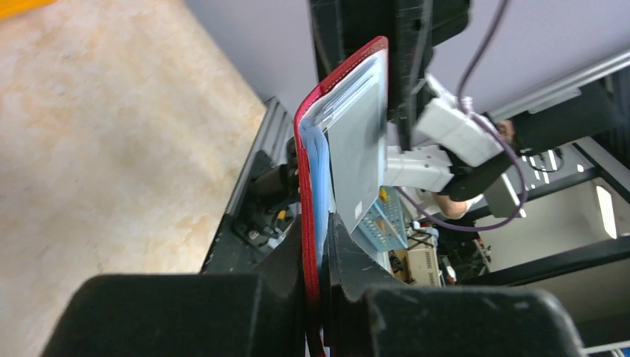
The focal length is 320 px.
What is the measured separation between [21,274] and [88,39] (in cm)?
27.3

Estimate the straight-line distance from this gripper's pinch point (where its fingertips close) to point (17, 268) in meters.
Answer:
0.24

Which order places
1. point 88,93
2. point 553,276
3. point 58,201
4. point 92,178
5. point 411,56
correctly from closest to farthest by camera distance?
point 411,56
point 58,201
point 92,178
point 88,93
point 553,276

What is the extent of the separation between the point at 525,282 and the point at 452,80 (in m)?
3.98

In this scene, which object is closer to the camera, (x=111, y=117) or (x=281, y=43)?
(x=111, y=117)

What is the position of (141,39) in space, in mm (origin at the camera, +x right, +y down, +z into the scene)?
(-251, -195, 445)

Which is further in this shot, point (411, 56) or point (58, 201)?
point (58, 201)

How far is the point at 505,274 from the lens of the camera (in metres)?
3.88

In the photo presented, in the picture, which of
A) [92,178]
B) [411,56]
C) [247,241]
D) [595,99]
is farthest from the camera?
[595,99]

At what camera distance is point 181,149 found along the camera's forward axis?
42.6 cm

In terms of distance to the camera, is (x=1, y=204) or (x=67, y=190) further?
(x=67, y=190)

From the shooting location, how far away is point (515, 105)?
0.72 meters

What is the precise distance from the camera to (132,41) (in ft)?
1.41

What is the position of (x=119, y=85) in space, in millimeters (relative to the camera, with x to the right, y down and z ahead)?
(-239, -112, 380)

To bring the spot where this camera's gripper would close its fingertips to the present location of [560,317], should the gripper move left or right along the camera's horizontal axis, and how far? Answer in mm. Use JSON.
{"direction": "right", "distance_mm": 24}

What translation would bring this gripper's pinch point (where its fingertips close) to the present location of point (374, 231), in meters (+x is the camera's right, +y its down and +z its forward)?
(0.144, 0.123, 0.710)

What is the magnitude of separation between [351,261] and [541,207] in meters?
5.17

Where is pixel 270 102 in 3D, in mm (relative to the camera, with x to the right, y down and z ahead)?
(-113, -174, 733)

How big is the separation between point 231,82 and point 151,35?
0.17m

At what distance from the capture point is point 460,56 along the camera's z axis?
66.5 cm

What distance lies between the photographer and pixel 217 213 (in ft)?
1.43

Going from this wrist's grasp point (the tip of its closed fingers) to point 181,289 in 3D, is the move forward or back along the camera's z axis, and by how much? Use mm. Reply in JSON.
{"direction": "back", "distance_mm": 115}

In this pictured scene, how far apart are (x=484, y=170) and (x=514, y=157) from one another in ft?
0.14

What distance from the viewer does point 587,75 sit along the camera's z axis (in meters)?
0.67

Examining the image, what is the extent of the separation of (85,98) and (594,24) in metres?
0.86

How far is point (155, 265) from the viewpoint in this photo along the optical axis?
32.7cm

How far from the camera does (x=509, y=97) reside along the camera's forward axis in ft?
2.38
